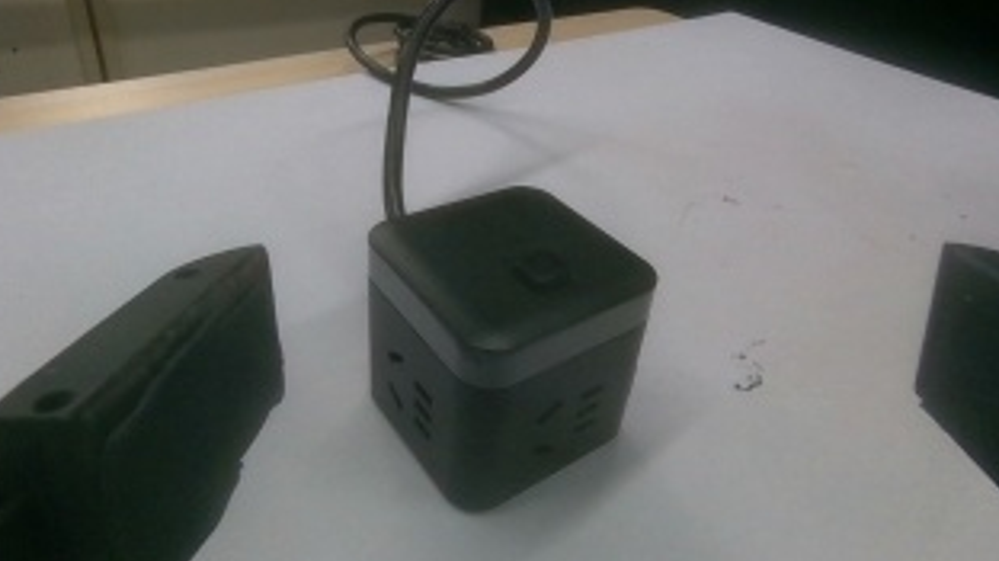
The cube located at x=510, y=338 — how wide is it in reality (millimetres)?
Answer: 72mm
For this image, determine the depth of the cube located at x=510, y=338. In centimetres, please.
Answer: 15.4cm
